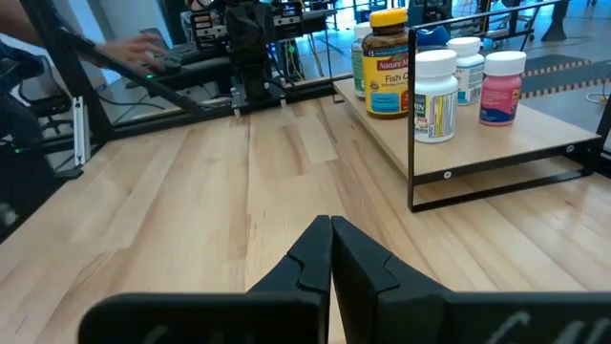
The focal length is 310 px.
**Which is closer to the camera if you compare the spot at (x=579, y=146) and the spot at (x=332, y=314)? Use a full sentence.**
The spot at (x=579, y=146) and the spot at (x=332, y=314) differ in depth, and the closer of them is the spot at (x=332, y=314).

**Which is closer to the camera if you compare the spot at (x=261, y=112) and the spot at (x=79, y=293)? Use a full sentence.**
The spot at (x=261, y=112) and the spot at (x=79, y=293) differ in depth, and the closer of them is the spot at (x=79, y=293).

**Which is closer to the camera if you compare the spot at (x=23, y=134) and the spot at (x=256, y=321)? Use a full sentence.**
The spot at (x=23, y=134) and the spot at (x=256, y=321) differ in depth, and the closer of them is the spot at (x=256, y=321).

**Would the spot at (x=296, y=34) be more than 100 cm from the camera in this shot? (yes/no)**
No

